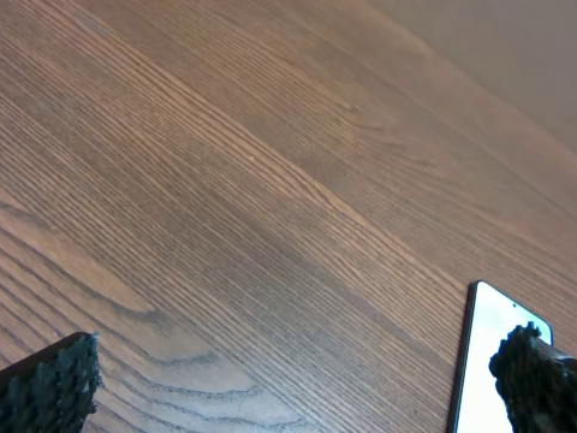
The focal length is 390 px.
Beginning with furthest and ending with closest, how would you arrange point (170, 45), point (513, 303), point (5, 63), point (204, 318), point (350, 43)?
point (350, 43) → point (170, 45) → point (513, 303) → point (5, 63) → point (204, 318)

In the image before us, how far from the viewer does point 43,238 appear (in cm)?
21.7

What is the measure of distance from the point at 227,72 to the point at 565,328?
14.83 inches

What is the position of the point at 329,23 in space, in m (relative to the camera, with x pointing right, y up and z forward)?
(0.051, 0.239, 0.483)

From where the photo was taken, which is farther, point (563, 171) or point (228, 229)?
point (563, 171)

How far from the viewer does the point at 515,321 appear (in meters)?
0.310

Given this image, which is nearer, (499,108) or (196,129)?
(196,129)

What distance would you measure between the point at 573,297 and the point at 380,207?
213 mm

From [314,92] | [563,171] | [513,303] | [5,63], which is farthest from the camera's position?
[563,171]

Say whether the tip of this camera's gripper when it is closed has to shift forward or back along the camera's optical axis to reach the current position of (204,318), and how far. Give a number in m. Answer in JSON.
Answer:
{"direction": "forward", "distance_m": 0.132}

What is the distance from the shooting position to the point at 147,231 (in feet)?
0.796

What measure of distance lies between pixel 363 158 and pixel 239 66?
0.145 meters

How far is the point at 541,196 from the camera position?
447 mm

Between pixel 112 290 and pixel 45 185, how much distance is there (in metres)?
0.079

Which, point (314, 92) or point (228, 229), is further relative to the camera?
point (314, 92)

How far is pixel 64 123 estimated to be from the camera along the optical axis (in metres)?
0.262

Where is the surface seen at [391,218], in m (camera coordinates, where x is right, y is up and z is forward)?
(0.087, -0.001, 0.332)

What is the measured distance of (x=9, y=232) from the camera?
212 millimetres

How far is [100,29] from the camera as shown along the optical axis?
0.324 m

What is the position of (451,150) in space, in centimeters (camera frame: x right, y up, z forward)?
(17.8, 7.2, 42.7)

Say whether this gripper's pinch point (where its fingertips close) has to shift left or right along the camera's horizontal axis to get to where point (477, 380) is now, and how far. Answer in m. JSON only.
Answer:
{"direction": "right", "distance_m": 0.040}

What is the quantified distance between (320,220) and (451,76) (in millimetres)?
363

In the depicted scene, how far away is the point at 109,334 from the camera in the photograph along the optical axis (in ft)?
0.668

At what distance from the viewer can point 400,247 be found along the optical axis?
31.8cm

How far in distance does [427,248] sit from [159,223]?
8.49 inches

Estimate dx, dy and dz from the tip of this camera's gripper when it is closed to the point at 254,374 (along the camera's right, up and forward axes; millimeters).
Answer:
(-18, -55, 125)

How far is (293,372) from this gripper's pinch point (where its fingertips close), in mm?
146
